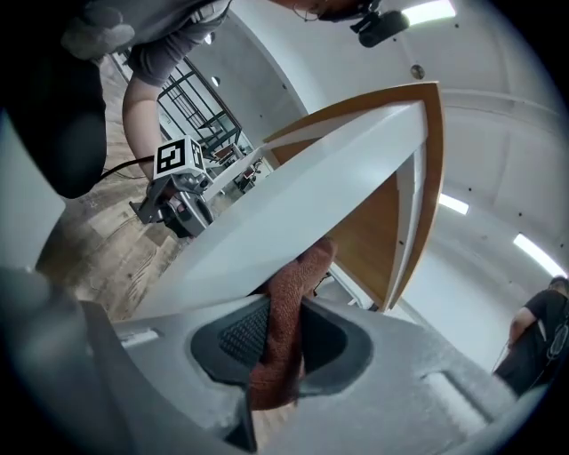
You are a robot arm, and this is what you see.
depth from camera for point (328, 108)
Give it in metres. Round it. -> 0.22 metres
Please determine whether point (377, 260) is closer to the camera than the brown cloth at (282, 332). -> no
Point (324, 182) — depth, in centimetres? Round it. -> 9 centimetres
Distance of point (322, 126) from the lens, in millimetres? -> 218 millimetres
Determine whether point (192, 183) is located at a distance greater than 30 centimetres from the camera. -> no
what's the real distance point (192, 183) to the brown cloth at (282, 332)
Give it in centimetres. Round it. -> 26 centimetres
